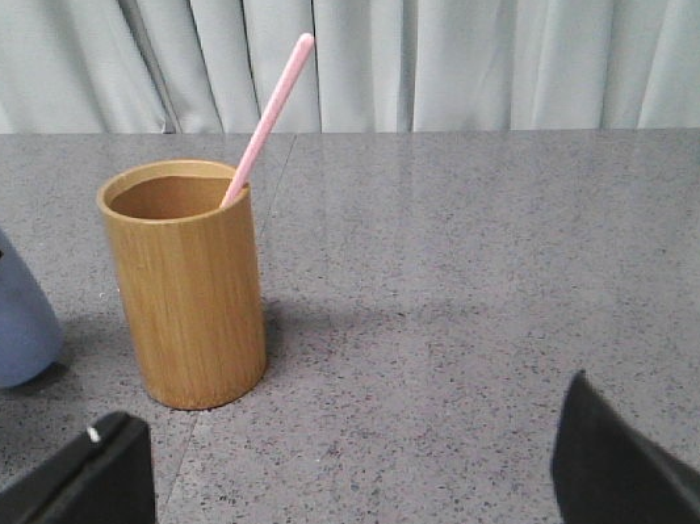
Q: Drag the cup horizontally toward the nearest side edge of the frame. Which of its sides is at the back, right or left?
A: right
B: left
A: A
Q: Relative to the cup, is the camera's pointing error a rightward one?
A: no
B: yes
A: B
